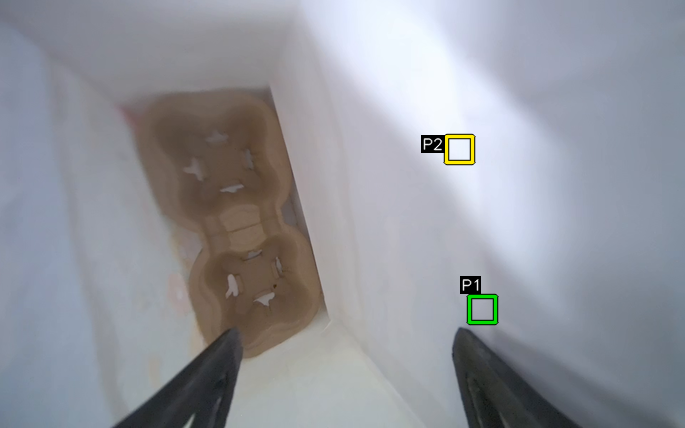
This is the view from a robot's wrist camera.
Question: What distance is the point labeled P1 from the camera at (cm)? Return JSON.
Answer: {"answer_cm": 8.8}

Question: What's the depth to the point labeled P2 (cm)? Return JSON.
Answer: {"answer_cm": 7.8}

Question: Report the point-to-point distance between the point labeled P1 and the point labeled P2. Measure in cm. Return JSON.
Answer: {"answer_cm": 5.5}

